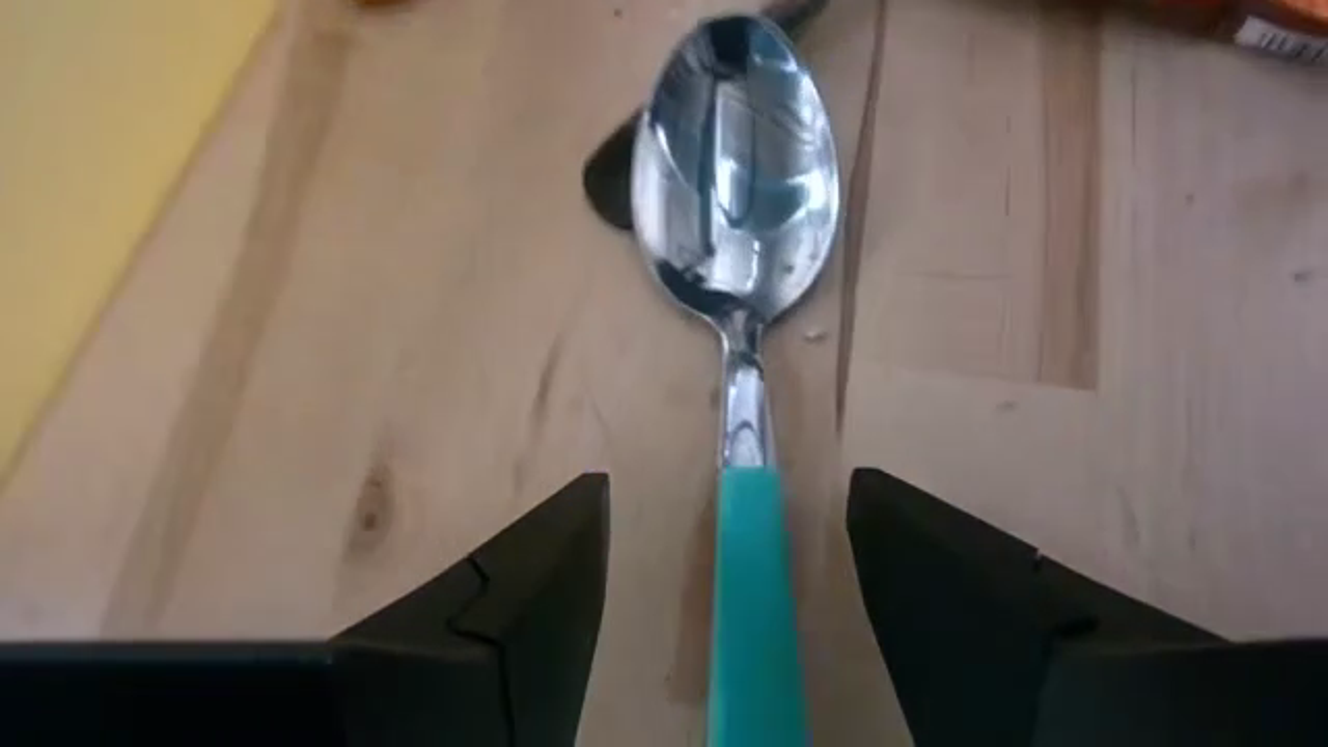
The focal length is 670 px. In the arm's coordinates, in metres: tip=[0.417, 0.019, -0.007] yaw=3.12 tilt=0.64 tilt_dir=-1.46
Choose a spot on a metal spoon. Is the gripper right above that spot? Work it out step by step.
Metal spoon: at (735, 167)
Going straight down, the gripper lands at: (731, 497)
Gap right in the picture ≈ 0.003 m
Gap up in the picture ≈ 0.057 m
Picture right, in the arm's axes = (cos(yaw), sin(yaw)) = (cos(3.12), sin(3.12)) = (-1.000, 0.022)
Picture up, in the arm's axes = (-sin(yaw), cos(yaw)) = (-0.022, -1.000)
Move = gap right × picture right + gap up × picture up = 0.003 × (-1.000, 0.022) + 0.057 × (-0.022, -1.000) = (-0.004, -0.057) m
New position = tip + move = (0.417, 0.019) + (-0.004, -0.057) = (0.413, -0.038) m
Distance to move = √((-0.004)² + (-0.057)²) = 0.057 m
Lined up (within 0.02 m)? 0.057 ≥ 0.02, so no
